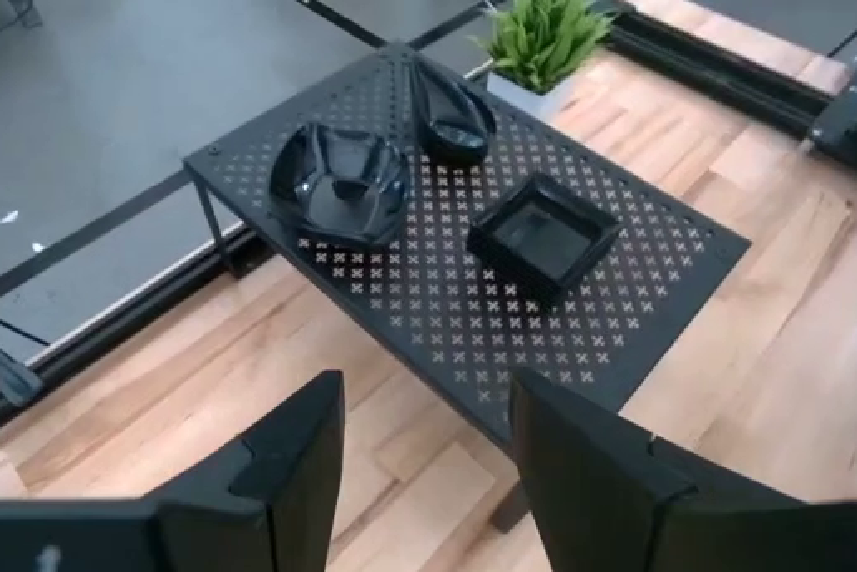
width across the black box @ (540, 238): 2.5 inches
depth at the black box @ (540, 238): 12.2 inches
